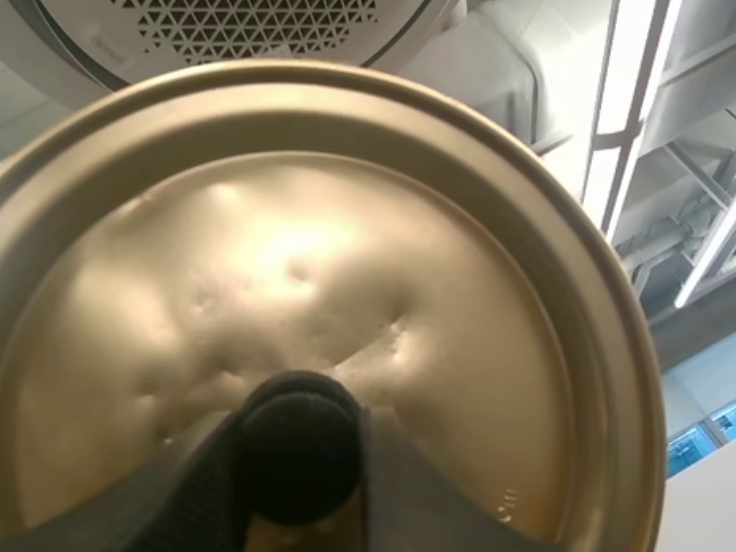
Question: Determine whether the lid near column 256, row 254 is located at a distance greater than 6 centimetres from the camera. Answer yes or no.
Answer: Yes.

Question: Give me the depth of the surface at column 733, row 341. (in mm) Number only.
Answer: 5600

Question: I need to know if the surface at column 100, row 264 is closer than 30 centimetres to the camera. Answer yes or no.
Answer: Yes.

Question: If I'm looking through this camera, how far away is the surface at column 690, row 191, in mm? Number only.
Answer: 4610

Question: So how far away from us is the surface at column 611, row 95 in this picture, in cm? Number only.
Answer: 232.8

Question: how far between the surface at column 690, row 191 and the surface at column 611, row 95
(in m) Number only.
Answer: 2.740

